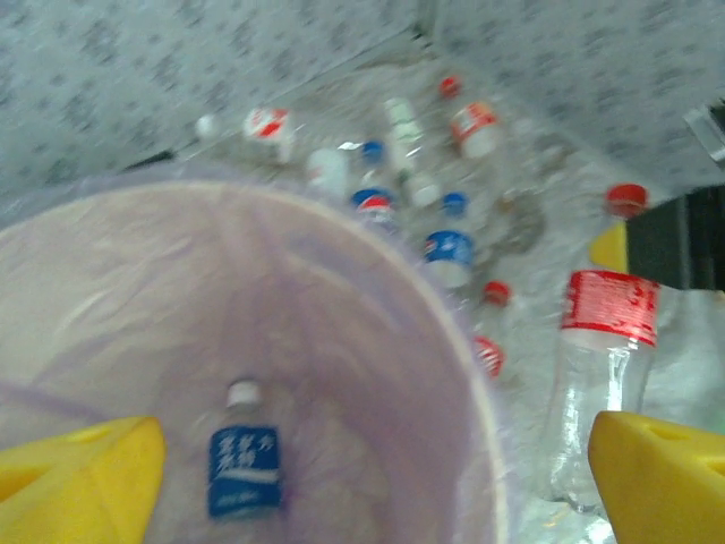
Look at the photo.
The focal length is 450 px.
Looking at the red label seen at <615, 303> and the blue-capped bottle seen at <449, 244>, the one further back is the blue-capped bottle.
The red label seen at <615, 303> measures 4.0 centimetres across.
